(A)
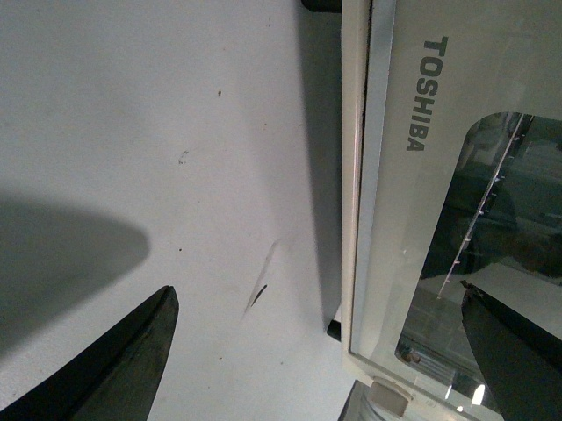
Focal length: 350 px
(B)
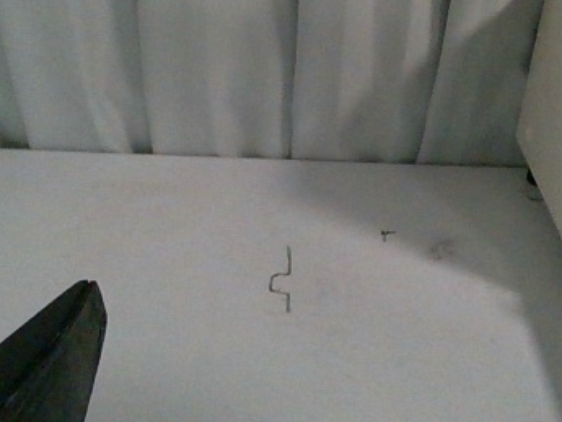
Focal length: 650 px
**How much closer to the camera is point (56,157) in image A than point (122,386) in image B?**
33.9 centimetres

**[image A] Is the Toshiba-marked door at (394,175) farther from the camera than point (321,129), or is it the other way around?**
Point (321,129)

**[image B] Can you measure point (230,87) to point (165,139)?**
About 8.4 centimetres

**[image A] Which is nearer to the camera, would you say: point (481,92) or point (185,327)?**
Point (481,92)

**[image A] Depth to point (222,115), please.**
About 10.8 centimetres

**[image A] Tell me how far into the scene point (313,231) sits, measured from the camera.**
About 21.3 centimetres

